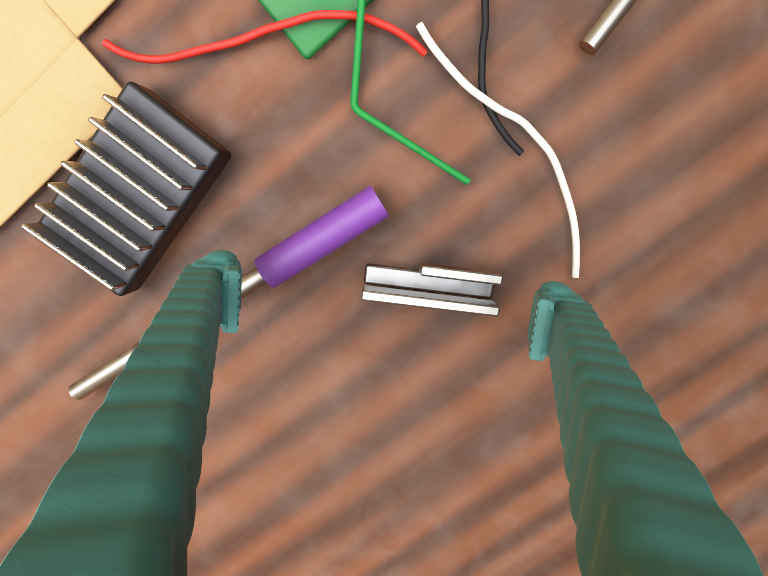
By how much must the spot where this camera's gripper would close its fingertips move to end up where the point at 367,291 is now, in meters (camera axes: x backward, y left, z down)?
(-0.014, 0.014, -0.006)

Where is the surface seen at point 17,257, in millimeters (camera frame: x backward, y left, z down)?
(-341, 279, -23)

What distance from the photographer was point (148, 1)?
30.5cm

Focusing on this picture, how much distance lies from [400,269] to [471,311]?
0.062m

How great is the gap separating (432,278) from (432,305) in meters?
0.028

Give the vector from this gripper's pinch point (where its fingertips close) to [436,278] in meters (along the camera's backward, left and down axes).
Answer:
(-0.036, -0.038, -0.015)

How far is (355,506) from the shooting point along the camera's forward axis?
39.0cm

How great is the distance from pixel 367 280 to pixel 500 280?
9.8 cm

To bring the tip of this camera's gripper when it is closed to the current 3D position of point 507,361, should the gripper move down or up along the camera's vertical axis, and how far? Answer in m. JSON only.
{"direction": "down", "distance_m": 0.051}

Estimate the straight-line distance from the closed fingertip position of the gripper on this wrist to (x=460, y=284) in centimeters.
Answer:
6.8

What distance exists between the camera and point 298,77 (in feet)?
1.037

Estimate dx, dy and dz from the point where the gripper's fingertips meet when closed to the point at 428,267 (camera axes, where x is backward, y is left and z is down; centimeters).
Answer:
(-1.6, -3.0, -2.3)

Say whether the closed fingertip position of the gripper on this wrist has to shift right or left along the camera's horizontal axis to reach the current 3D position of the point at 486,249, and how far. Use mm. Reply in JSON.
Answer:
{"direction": "right", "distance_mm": 77}

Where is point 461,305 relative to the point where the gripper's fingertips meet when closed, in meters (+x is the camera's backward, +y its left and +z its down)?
(-0.016, -0.053, 0.004)

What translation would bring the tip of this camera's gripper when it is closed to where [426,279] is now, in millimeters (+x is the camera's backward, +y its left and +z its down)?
(-36, -30, -14)

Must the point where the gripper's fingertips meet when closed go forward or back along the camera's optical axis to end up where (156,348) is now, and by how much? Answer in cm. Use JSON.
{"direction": "back", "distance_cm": 16.4}

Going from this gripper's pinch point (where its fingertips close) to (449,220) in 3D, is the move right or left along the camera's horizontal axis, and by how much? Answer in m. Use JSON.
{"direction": "right", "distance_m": 0.048}

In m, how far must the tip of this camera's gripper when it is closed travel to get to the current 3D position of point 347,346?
0.075

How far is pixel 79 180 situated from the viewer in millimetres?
302

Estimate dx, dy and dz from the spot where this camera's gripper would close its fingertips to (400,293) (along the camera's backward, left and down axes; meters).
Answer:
(-0.018, -0.010, -0.004)
